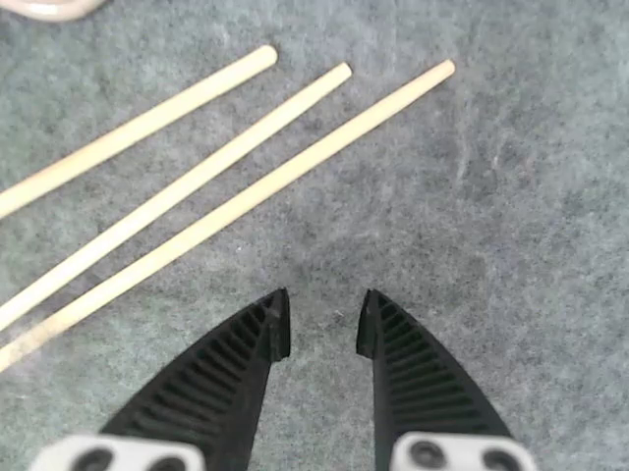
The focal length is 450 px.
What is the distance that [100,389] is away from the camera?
0.455ft

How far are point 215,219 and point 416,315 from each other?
7.1cm

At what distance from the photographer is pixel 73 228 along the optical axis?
0.133 meters

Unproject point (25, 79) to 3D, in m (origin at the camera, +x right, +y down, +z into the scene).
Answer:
(-0.080, -0.043, 0.126)

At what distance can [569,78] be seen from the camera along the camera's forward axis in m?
0.138

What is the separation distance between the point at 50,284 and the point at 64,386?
3.2 cm

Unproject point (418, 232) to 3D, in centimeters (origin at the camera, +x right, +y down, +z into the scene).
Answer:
(3.4, 0.0, 14.1)

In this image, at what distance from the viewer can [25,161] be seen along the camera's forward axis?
12.9cm

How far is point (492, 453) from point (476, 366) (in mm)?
81

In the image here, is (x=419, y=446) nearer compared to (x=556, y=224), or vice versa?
(x=419, y=446)

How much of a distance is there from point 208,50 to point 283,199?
48 mm

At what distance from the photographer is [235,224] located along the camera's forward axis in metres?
0.137

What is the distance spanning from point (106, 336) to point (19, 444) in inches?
1.77

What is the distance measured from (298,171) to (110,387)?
88 mm

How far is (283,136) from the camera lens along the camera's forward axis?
0.441ft

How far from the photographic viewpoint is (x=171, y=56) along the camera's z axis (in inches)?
5.05

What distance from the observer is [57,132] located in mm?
129

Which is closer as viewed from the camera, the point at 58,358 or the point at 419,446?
the point at 419,446

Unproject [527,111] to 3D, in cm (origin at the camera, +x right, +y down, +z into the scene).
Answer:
(6.7, -3.7, 13.8)

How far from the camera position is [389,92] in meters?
0.134
